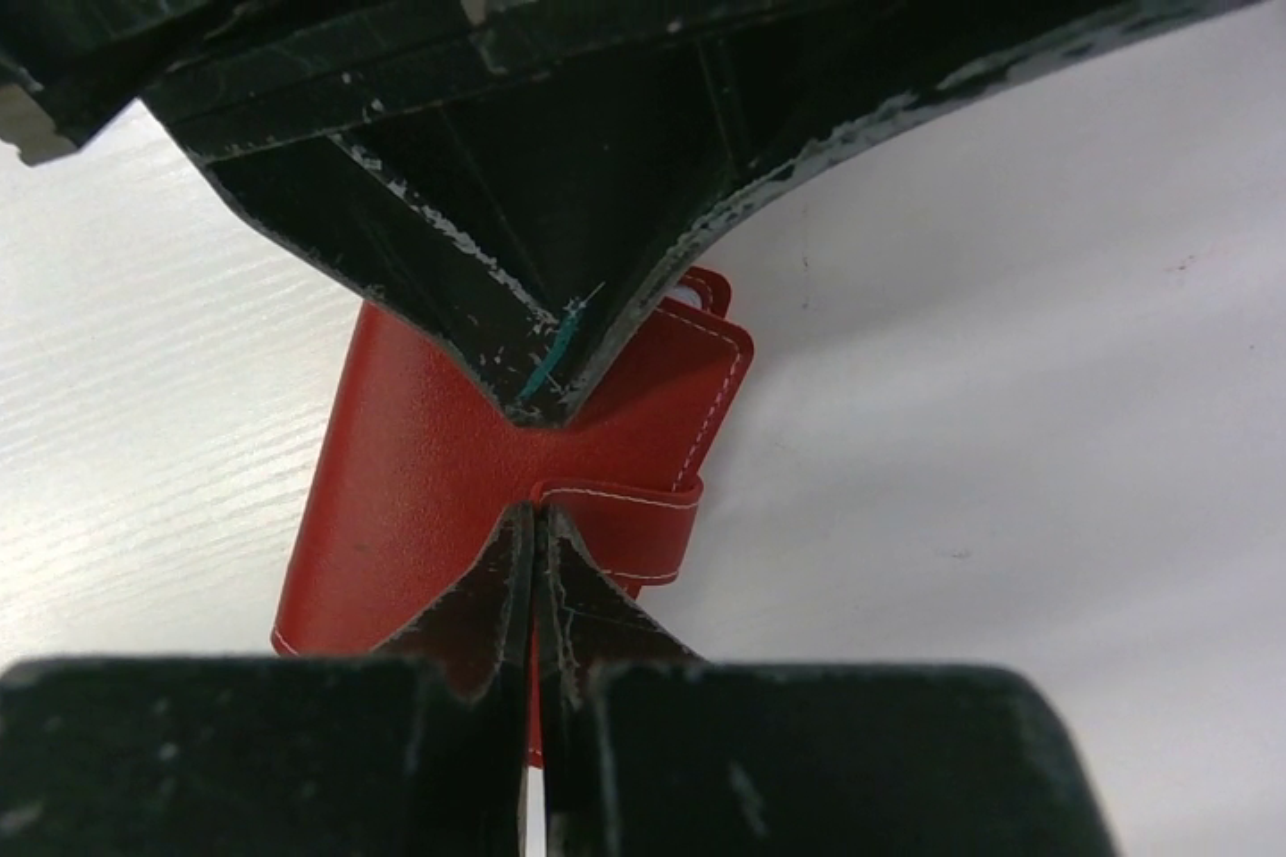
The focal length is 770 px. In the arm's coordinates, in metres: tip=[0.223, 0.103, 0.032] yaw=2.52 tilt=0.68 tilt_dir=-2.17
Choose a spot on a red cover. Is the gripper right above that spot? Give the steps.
Red cover: at (417, 465)
Spot straight below the gripper: (538, 479)
Error right in the image: about -0.024 m
Error up in the image: about 0.008 m
Image right, in the arm's axes = (cos(yaw), sin(yaw)) = (cos(2.52), sin(2.52)) = (-0.813, 0.582)
Image up, in the arm's axes = (-sin(yaw), cos(yaw)) = (-0.582, -0.813)
Move = error right * image right + error up * image up = -0.024 * (-0.813, 0.582) + 0.008 * (-0.582, -0.813) = (0.015, -0.020) m
Goal = tip + move = (0.223, 0.103) + (0.015, -0.020) = (0.238, 0.083) m
Distance to move = sqrt(0.015^2 + (-0.020)^2) = 0.025 m
Lined up (within 0.02 m)? 0.025 >= 0.02, so no
